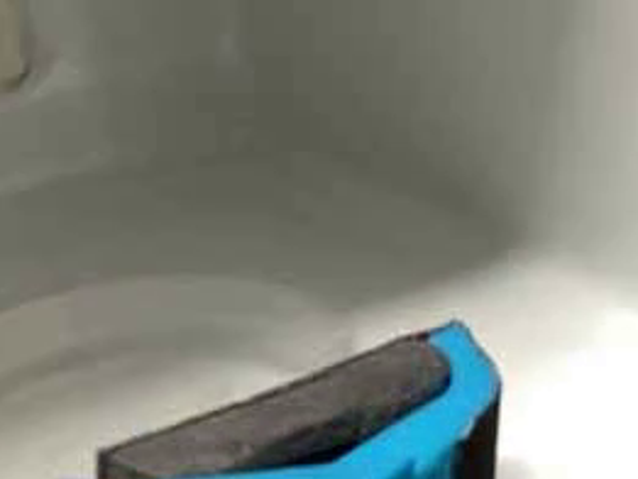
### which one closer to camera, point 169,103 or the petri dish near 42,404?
petri dish near 42,404

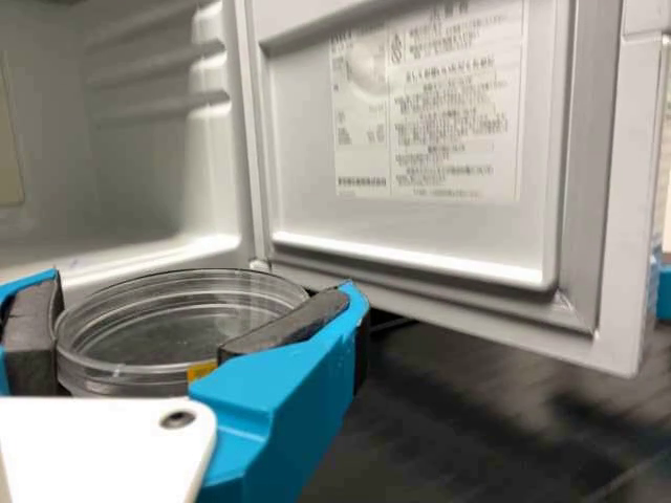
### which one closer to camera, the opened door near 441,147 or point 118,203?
opened door near 441,147

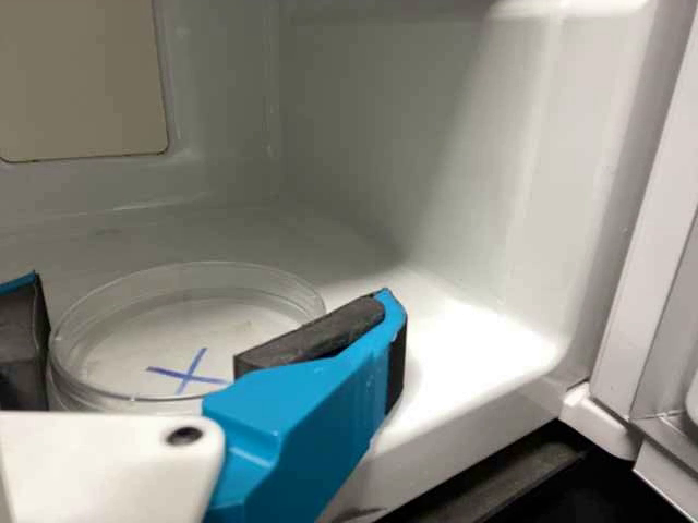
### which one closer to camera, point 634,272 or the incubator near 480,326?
point 634,272

